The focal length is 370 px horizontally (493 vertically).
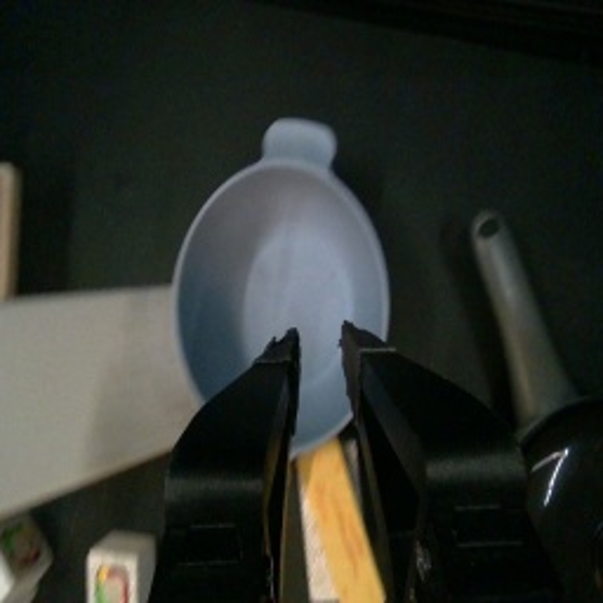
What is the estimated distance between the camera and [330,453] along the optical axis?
0.812ft

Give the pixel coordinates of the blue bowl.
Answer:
(274, 248)
